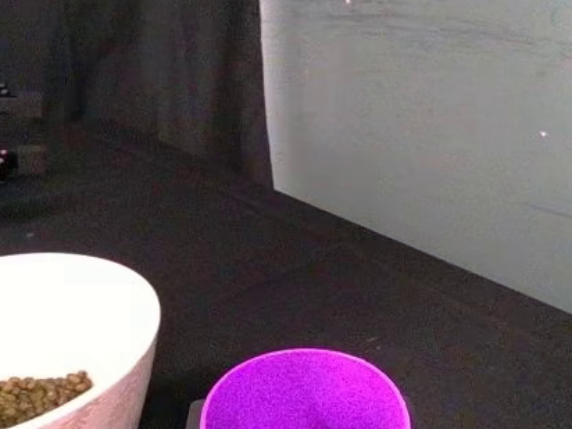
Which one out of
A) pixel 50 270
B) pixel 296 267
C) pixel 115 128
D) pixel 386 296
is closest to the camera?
pixel 50 270

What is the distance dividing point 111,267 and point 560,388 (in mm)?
248

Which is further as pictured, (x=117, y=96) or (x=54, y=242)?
(x=117, y=96)

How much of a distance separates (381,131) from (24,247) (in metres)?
0.543

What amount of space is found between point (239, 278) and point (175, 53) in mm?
627

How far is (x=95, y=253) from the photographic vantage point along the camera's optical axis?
1.470 ft

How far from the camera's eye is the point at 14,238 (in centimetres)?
47.1

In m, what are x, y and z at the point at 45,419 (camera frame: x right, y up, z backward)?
(-0.076, -0.065, -0.167)

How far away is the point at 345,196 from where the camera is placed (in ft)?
3.027

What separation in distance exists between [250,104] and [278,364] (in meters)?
0.760

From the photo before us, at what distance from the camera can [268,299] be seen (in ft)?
1.261

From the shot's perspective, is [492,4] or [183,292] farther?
[492,4]

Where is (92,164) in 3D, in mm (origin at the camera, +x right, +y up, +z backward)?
(-236, 61, -657)

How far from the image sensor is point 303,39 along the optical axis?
0.901 meters

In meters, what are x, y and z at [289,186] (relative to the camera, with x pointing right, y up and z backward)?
(0.006, 0.052, -1.027)

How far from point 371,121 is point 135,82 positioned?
403mm

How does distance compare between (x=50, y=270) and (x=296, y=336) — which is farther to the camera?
(x=296, y=336)

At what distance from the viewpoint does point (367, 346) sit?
335mm

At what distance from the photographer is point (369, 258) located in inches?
17.05

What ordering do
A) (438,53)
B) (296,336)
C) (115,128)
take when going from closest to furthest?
1. (296,336)
2. (438,53)
3. (115,128)

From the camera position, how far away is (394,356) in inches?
12.84

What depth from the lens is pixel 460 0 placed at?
2.238 feet

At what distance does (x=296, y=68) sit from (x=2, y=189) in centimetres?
53.1
